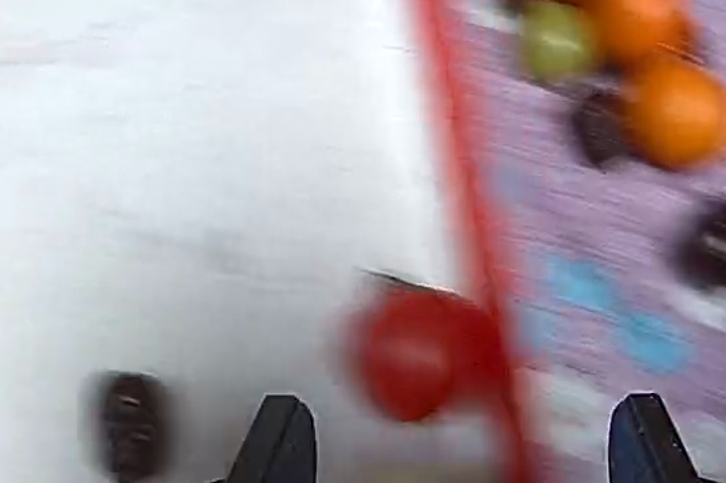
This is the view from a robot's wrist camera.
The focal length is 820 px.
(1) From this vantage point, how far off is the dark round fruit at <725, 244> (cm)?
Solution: 22.7 cm
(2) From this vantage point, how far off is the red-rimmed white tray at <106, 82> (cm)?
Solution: 22.4 cm
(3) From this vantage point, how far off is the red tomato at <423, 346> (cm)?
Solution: 18.4 cm
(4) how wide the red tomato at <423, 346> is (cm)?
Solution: 3.6 cm
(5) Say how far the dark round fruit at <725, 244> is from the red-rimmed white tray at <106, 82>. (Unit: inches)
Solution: 7.4 in
